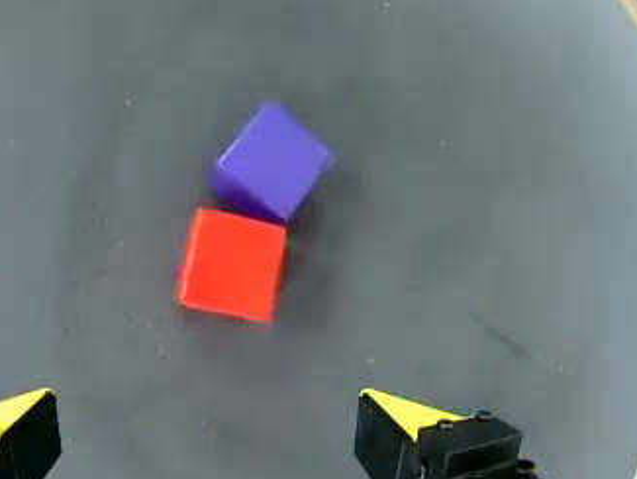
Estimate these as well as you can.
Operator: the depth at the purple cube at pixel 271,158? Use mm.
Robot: 131
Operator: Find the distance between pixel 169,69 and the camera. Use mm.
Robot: 152
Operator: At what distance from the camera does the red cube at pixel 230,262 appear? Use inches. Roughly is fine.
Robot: 5
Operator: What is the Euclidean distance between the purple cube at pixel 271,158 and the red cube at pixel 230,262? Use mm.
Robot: 36
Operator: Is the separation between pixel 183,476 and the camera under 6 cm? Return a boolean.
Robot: False
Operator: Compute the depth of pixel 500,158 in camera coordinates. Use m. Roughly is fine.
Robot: 0.21
